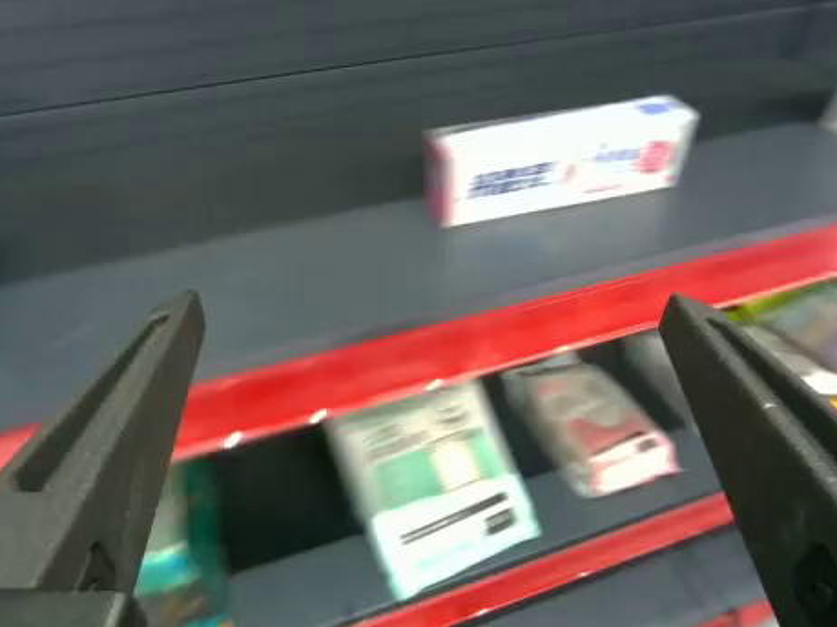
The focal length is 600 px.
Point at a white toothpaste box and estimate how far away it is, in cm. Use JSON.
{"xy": [593, 154], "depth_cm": 41.9}
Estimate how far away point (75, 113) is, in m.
0.499
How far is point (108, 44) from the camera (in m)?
0.476
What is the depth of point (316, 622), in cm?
63.6
